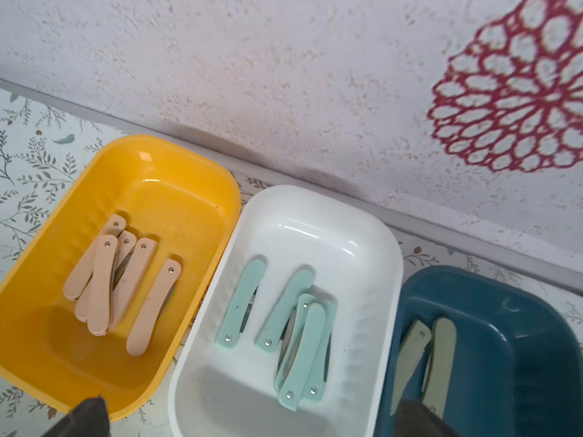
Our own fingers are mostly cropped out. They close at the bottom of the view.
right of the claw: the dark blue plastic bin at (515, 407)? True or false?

true

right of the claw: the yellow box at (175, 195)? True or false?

false

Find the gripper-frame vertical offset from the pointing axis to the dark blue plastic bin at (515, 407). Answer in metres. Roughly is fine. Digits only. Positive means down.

0.19

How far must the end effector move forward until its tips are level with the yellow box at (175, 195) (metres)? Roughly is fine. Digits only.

0.30

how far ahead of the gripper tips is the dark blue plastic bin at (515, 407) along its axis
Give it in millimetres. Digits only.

145

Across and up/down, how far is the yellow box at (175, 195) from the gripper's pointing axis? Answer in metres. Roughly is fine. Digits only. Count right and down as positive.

-0.10, 0.03

